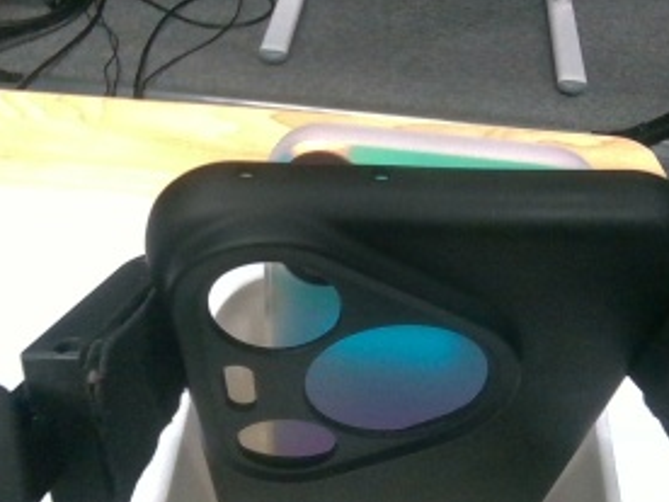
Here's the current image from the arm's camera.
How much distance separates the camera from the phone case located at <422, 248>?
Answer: 70 mm
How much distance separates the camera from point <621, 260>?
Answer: 71 mm
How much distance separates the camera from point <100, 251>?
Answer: 258 mm
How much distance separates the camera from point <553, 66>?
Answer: 1355 mm
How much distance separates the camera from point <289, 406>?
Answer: 89 mm
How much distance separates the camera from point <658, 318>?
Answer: 78 mm
